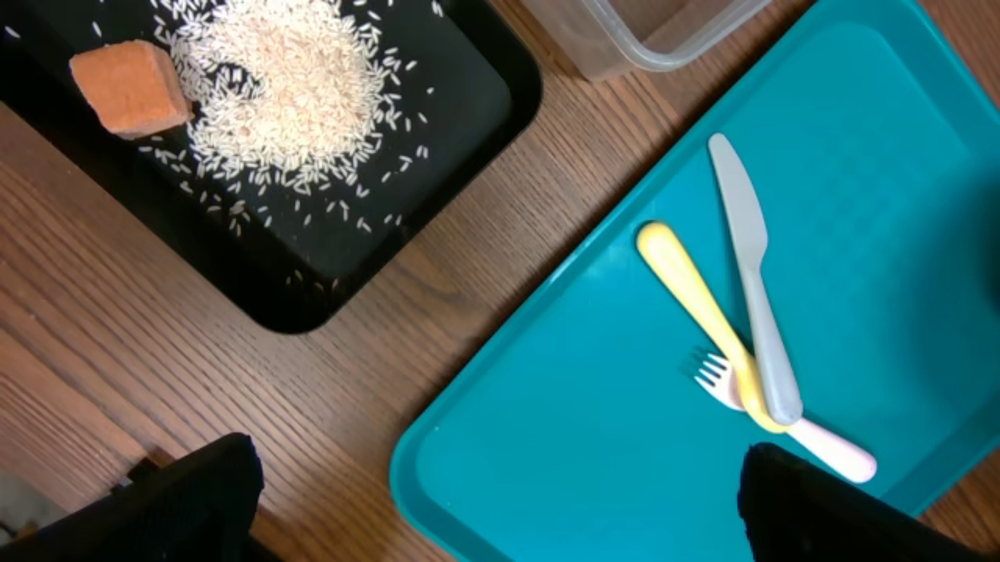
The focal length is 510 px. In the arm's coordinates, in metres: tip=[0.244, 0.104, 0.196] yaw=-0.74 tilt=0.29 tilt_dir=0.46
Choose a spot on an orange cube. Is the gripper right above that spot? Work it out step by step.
Orange cube: pixel (122, 72)
Spot straight below the gripper: (462, 275)
Gap right in the picture: about -0.157 m
Gap up in the picture: about 0.101 m
Picture right, in the arm's axes = (cos(yaw), sin(yaw)) = (cos(-0.74), sin(-0.74)) = (0.738, -0.674)
Picture up, in the arm's axes = (-sin(yaw), cos(yaw)) = (0.674, 0.738)
Move = gap right * picture right + gap up * picture up = -0.157 * (0.738, -0.674) + 0.101 * (0.674, 0.738) = (-0.048, 0.180) m
Goal = tip + move = (0.244, 0.104) + (-0.048, 0.180) = (0.196, 0.284) m
Length of the move = sqrt((-0.048)^2 + 0.180^2) = 0.186 m
Lined up (within 0.02 m)? 0.186 >= 0.02, so no
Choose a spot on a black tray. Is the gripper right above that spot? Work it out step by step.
Black tray: pixel (289, 270)
Spot straight below the gripper: (462, 275)
Gap right in the picture: about -0.095 m
Gap up in the picture: about 0.004 m
Picture right, in the arm's axes = (cos(yaw), sin(yaw)) = (cos(-0.74), sin(-0.74)) = (0.738, -0.674)
Picture up, in the arm's axes = (-sin(yaw), cos(yaw)) = (0.674, 0.738)
Move = gap right * picture right + gap up * picture up = -0.095 * (0.738, -0.674) + 0.004 * (0.674, 0.738) = (-0.067, 0.067) m
Goal = tip + move = (0.244, 0.104) + (-0.067, 0.067) = (0.177, 0.171) m
Length of the move = sqrt((-0.067)^2 + 0.067^2) = 0.095 m
Lined up (within 0.02 m)? 0.095 >= 0.02, so no
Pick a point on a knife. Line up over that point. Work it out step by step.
Knife: pixel (744, 216)
Spot straight below the gripper: (462, 275)
Gap right in the picture: about 0.166 m
Gap up in the picture: about 0.035 m
Picture right, in the arm's axes = (cos(yaw), sin(yaw)) = (cos(-0.74), sin(-0.74)) = (0.738, -0.674)
Picture up, in the arm's axes = (-sin(yaw), cos(yaw)) = (0.674, 0.738)
Move = gap right * picture right + gap up * picture up = 0.166 * (0.738, -0.674) + 0.035 * (0.674, 0.738) = (0.146, -0.086) m
Goal = tip + move = (0.244, 0.104) + (0.146, -0.086) = (0.390, 0.018) m
Length of the move = sqrt(0.146^2 + (-0.086)^2) = 0.169 m
Lined up before moving (within 0.02 m)? 0.169 >= 0.02, so no
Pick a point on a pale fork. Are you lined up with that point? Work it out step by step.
Pale fork: pixel (849, 459)
Spot straight below the gripper: (462, 275)
Gap right in the picture: about 0.257 m
Gap up in the picture: about -0.126 m
Picture right, in the arm's axes = (cos(yaw), sin(yaw)) = (cos(-0.74), sin(-0.74)) = (0.738, -0.674)
Picture up, in the arm's axes = (-sin(yaw), cos(yaw)) = (0.674, 0.738)
Move = gap right * picture right + gap up * picture up = 0.257 * (0.738, -0.674) + (-0.126) * (0.674, 0.738) = (0.105, -0.266) m
Goal = tip + move = (0.244, 0.104) + (0.105, -0.266) = (0.349, -0.162) m
Length of the move = sqrt(0.105^2 + (-0.266)^2) = 0.286 m
Lined up (within 0.02 m)? 0.286 >= 0.02, so no
